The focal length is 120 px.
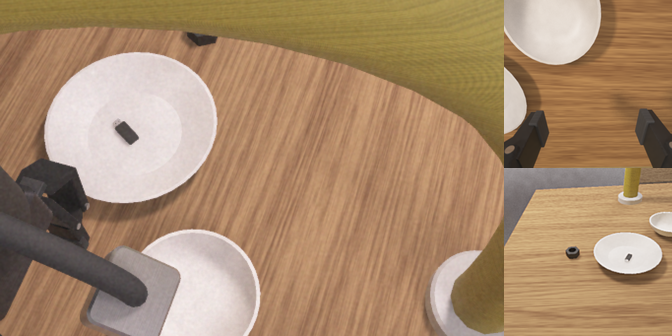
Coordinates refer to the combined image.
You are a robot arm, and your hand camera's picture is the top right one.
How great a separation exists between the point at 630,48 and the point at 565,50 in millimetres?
99

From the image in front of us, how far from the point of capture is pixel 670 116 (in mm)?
247

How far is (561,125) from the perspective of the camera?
25.9cm

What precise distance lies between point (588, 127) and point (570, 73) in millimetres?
125

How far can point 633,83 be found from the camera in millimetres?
216

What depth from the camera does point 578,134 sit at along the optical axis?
0.270m

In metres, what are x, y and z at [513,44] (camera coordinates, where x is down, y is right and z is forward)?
(-0.058, -0.110, 0.189)

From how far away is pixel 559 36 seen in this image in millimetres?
179

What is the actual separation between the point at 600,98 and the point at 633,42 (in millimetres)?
109

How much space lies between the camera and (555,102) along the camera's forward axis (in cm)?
23.4

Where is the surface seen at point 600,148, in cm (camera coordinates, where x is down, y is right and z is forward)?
(15.0, 3.0, 29.0)

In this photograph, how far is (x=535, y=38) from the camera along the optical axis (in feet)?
0.574

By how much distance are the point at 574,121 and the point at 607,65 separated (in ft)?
0.435

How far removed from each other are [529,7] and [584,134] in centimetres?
24.4

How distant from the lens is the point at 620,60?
197 millimetres

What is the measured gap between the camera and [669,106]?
237mm

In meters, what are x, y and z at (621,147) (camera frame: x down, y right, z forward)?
(0.150, 0.079, 0.290)
